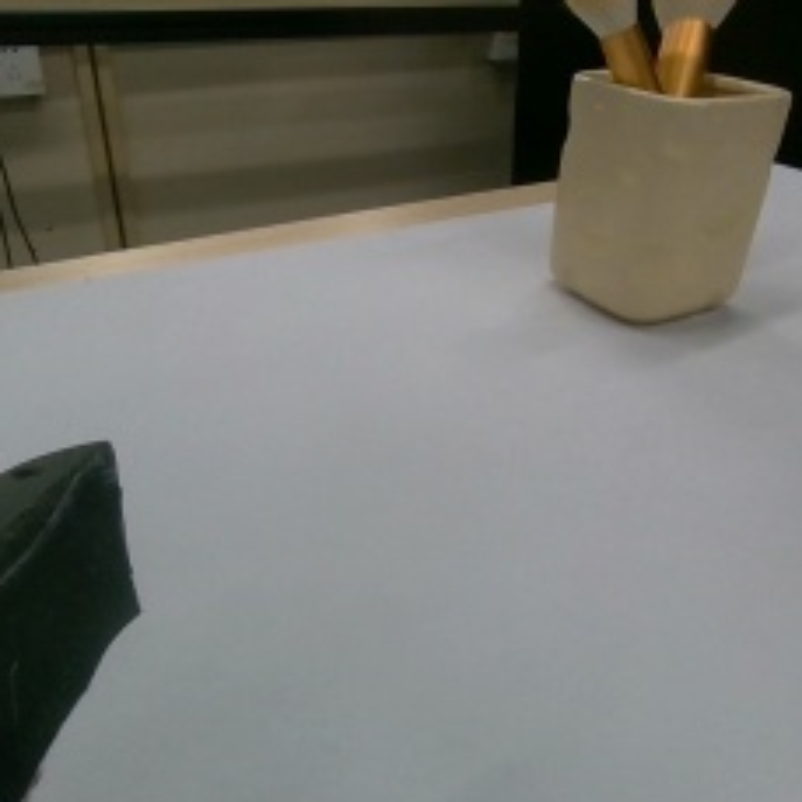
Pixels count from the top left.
distance from camera to the small brush seen at (x=628, y=33)? (in millimeters)
334 mm.
The cream square cup seen at (x=667, y=159) width? (in millimeters)
96 mm.
How far is the small brush seen at (x=628, y=33) from the cream square cup seen at (x=667, y=159)? (in millimeters)
58 mm.
Give me the depth of the cream square cup seen at (x=667, y=159). (in millimeters)
335 mm.
